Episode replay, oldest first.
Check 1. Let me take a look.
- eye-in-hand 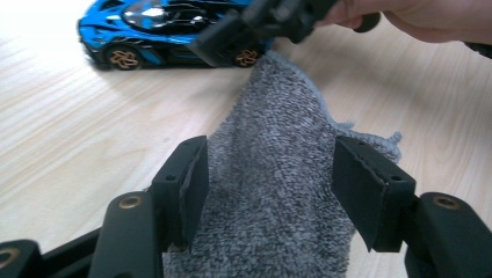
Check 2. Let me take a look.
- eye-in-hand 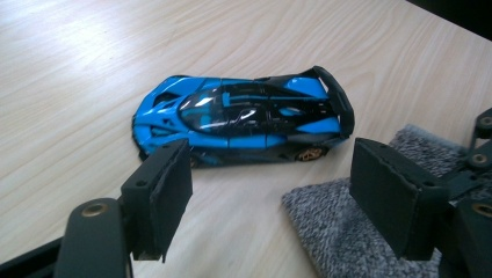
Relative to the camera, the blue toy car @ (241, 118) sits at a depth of 6.4 inches.
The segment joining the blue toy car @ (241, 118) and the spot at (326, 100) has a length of 2.7 inches.
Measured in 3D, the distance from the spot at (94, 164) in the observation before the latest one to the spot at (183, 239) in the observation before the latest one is 4.0 inches.
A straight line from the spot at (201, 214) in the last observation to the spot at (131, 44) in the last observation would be 6.7 inches long.
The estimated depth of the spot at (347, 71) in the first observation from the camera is 8.9 inches.
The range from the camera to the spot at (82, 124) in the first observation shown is 6.2 inches.
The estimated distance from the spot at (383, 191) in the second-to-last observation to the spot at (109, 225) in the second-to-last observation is 2.9 inches.
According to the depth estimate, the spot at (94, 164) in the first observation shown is 5.8 inches from the camera.
